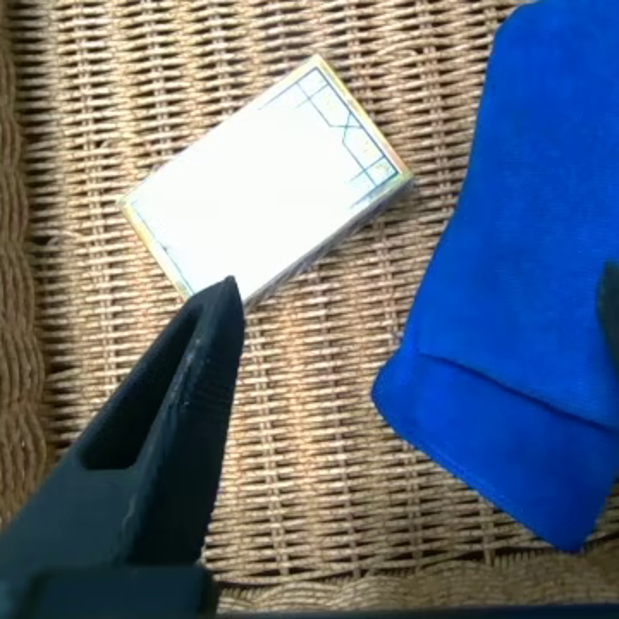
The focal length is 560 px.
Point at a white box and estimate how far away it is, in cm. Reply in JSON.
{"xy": [265, 203], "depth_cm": 21.2}
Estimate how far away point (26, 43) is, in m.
0.235
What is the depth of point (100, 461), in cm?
7.7
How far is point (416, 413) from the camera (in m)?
0.204
